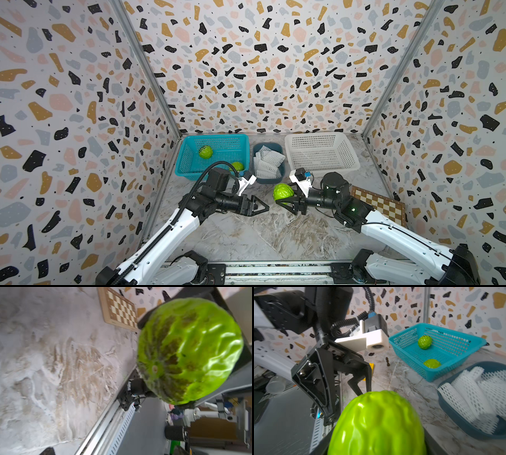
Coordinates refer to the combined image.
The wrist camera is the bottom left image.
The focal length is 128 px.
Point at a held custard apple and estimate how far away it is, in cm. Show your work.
Position in the image: (189, 350)
Edges: (146, 322), (227, 377)
Size in pixels = sqrt((227 - 146)^2 + (377 - 322)^2) = 98 px
Physical size ≈ 6.1 cm
Distance from the camera = focal length * physical size / size in pixels = 128 * 6.1 / 98 = 8.0 cm
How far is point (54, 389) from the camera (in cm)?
28.7
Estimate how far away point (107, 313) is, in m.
0.463
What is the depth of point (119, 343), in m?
0.534
